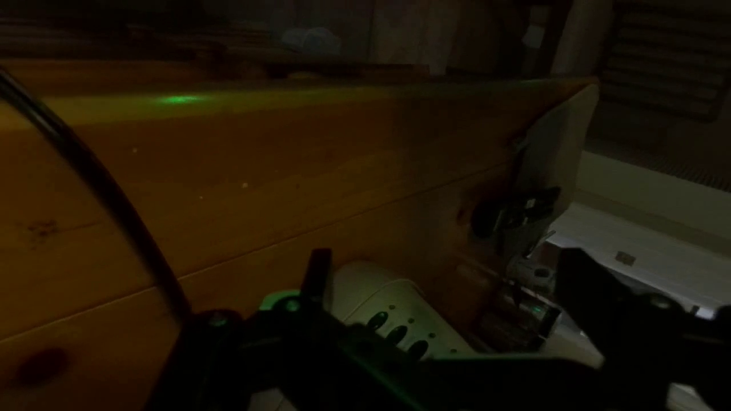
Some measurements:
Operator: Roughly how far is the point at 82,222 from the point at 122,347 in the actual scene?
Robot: 0.072 m
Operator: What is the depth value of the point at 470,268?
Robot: 0.511 m
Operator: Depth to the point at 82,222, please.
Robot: 0.169 m
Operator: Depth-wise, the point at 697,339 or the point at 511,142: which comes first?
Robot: the point at 697,339
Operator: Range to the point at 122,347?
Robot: 0.205 m
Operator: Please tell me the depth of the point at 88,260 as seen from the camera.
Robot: 0.177 m
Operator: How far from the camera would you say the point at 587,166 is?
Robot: 1.693 m
